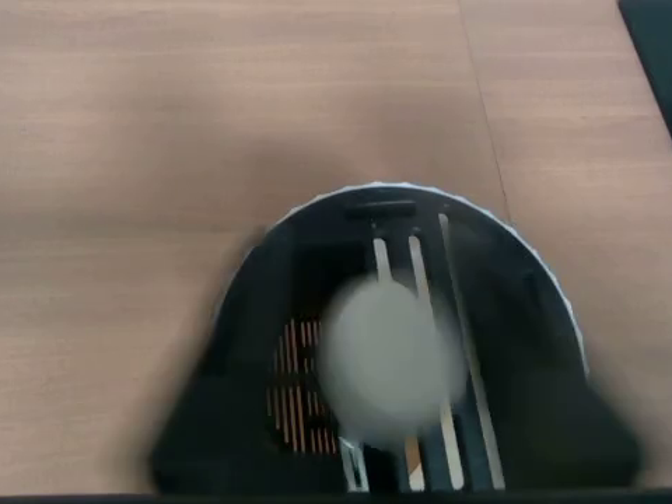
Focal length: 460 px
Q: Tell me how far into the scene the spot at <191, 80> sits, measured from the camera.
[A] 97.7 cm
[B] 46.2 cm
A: B
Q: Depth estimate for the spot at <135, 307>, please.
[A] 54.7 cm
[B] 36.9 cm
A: B
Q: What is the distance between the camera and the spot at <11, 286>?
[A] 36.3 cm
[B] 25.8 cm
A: A
